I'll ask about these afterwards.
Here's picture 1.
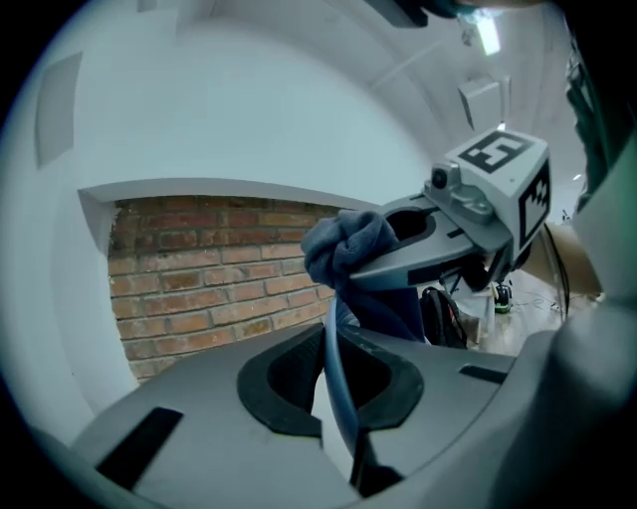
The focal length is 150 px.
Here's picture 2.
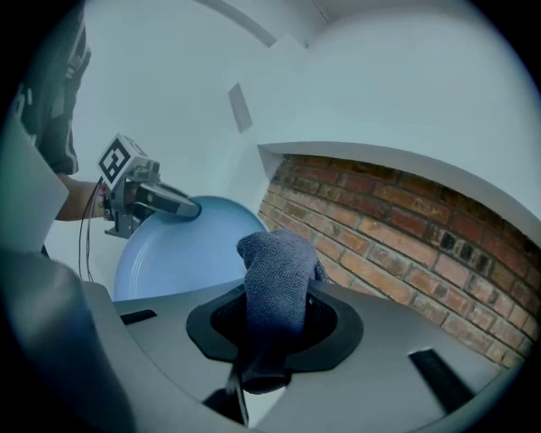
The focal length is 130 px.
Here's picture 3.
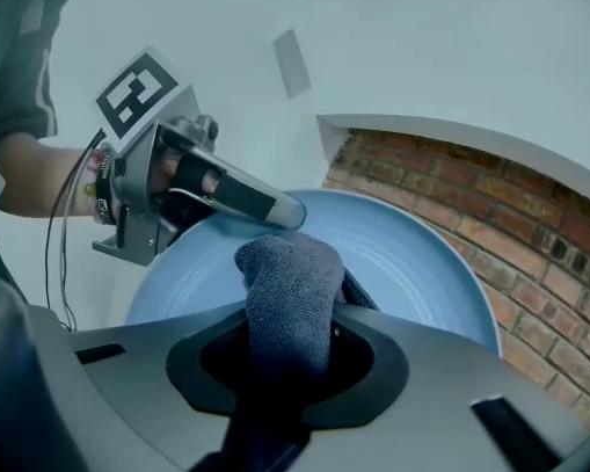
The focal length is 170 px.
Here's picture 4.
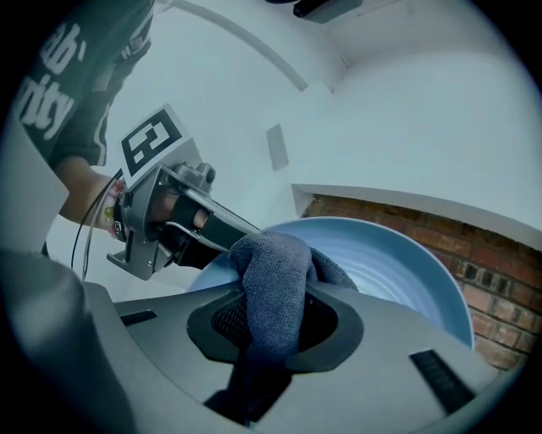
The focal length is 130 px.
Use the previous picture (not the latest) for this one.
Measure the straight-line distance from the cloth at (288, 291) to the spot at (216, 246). Approx. 9.0 cm
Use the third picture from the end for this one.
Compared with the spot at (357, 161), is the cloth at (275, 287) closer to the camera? Yes
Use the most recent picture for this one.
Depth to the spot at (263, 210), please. Approx. 68.5 cm
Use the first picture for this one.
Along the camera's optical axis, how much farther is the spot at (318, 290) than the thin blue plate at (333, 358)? Approx. 47.2 cm
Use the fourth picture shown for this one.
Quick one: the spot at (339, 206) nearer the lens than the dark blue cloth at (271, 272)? No
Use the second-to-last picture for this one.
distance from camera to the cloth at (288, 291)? Approx. 8.0 cm
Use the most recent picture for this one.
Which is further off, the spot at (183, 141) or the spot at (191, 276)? The spot at (191, 276)
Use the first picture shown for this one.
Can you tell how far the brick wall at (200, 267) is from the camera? Approx. 35.4 cm
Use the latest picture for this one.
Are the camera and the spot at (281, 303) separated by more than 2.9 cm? Yes
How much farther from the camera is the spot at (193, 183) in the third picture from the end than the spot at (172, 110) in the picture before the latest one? 49.3 cm
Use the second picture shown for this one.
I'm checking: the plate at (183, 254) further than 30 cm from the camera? No
